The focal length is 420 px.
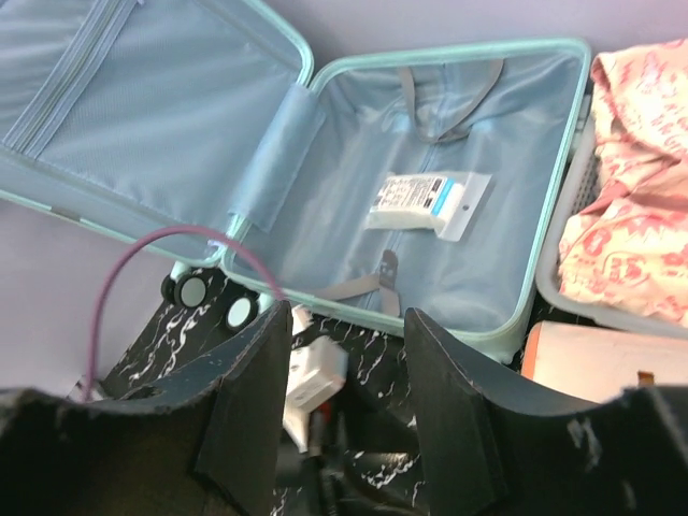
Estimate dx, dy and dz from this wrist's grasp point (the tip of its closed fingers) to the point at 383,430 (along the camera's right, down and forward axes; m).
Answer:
(0.034, 0.134, 0.233)

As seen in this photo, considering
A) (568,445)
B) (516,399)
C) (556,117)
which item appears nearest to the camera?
(568,445)

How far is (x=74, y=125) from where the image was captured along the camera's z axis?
0.53 metres

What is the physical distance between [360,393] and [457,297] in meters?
0.21

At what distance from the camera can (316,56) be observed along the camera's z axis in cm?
80.8

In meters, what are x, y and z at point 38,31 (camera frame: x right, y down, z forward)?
(-0.366, -0.273, 0.492)

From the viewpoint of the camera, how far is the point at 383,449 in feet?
1.27

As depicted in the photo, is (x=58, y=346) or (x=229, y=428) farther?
(x=58, y=346)

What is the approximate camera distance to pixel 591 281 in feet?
1.23

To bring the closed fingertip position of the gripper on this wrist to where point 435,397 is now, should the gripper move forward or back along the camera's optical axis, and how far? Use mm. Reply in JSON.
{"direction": "back", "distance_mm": 54}

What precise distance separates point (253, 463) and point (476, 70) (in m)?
0.65

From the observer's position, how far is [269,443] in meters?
0.11

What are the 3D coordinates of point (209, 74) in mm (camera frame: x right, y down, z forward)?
(-208, -281, 625)

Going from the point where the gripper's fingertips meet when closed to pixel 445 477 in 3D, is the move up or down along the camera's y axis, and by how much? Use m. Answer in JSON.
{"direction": "down", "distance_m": 0.025}

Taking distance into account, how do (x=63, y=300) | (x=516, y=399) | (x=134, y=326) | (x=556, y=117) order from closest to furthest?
(x=516, y=399)
(x=556, y=117)
(x=63, y=300)
(x=134, y=326)

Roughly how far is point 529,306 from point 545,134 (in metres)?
0.30

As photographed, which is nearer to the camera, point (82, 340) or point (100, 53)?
point (100, 53)

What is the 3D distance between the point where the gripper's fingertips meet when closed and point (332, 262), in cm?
48.9

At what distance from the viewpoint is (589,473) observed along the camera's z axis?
0.132ft

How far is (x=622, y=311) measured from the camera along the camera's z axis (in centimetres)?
36.7

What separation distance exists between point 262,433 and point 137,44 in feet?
2.03

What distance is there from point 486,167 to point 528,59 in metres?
0.15

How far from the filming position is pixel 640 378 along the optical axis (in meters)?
0.23

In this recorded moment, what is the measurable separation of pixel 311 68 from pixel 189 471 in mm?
733

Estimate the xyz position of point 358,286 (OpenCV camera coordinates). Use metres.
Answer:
(0.014, 0.033, 0.591)

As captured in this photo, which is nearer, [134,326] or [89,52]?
[89,52]

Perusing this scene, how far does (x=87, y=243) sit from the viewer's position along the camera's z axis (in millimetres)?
716
